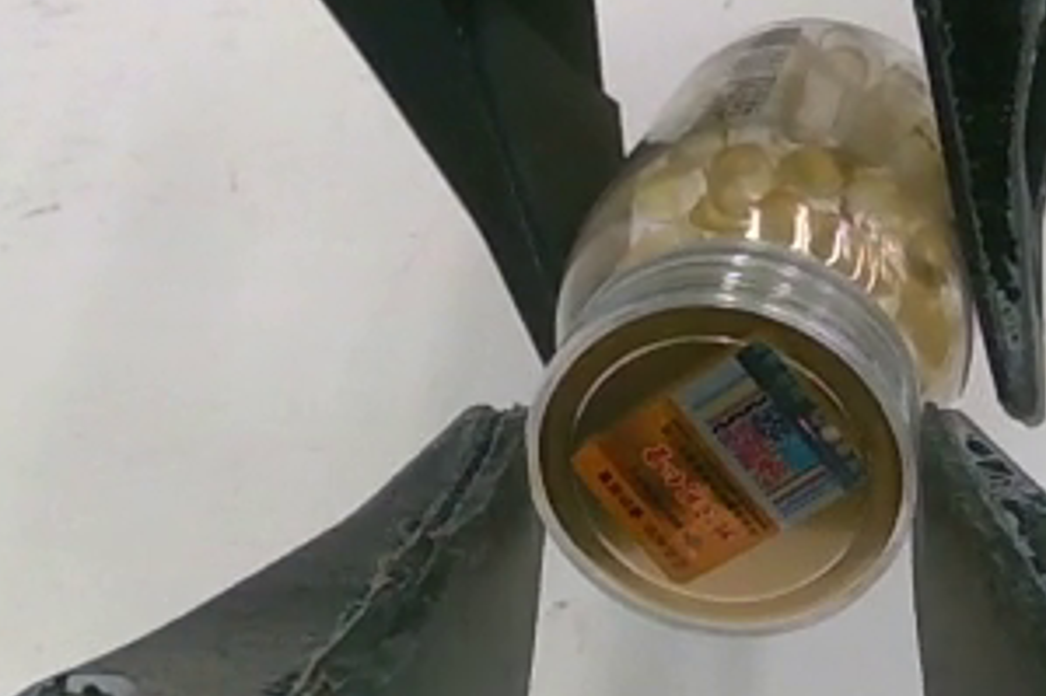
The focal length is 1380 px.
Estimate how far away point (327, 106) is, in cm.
46.6
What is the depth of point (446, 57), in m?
0.163
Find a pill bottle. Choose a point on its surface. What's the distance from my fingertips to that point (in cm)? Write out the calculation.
Where the fingertips would meet: at (730, 446), depth ≈ 14.9 cm
Pill bottle: at (764, 309), depth ≈ 13.1 cm
Forward = object depth - fingertip depth = 13.1 - 14.9 = -1.8 cm
Right of the fingertips ≈ 0.3 cm
Down from the fingertips ≈ -1.5 cm
Distance = √(forward² + right² + down²) = √((-1.8)² + 0.3² + (-1.5)²) = 2.4 cm
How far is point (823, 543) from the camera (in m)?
0.140
